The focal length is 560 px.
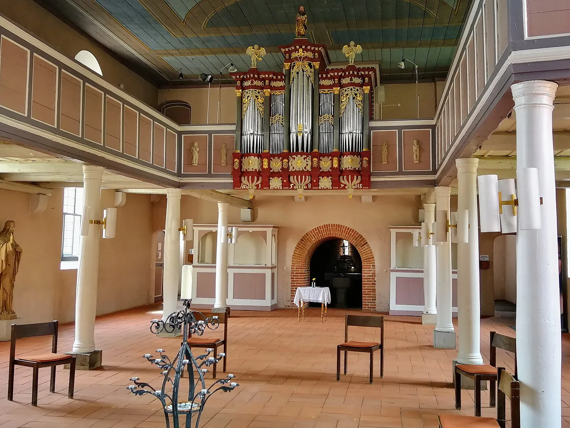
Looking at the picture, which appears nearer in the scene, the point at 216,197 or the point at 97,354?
the point at 97,354

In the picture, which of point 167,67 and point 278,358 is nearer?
point 278,358

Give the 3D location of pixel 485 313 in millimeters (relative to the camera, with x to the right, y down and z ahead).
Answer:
(5482, 2701, 15290)

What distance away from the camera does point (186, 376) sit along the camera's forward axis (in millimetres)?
8047

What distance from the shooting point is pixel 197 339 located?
8.02 meters

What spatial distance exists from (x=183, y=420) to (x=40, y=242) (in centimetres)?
806

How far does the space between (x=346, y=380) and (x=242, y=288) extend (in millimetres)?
8930

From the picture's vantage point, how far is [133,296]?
1679 centimetres

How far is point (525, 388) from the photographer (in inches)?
156

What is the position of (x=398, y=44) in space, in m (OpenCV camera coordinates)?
(2.27, -3.38, 11.02)

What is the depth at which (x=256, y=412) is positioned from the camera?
6.20 metres

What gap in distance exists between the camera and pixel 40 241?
12550 millimetres

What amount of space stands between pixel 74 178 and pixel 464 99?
756cm

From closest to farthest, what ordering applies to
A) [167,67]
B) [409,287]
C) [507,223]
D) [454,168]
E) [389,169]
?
[507,223] → [454,168] → [389,169] → [167,67] → [409,287]

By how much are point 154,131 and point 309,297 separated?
19.5 feet

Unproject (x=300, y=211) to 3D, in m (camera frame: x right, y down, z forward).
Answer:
(0.49, -0.09, 16.99)

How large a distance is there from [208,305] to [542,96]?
13.8 m

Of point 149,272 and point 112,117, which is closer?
point 112,117

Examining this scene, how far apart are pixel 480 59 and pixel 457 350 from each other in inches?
227

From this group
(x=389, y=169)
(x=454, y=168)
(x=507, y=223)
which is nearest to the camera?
(x=507, y=223)

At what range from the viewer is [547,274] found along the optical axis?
3.91 meters

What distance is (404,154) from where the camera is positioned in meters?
10.4

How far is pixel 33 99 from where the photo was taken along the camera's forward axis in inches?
258
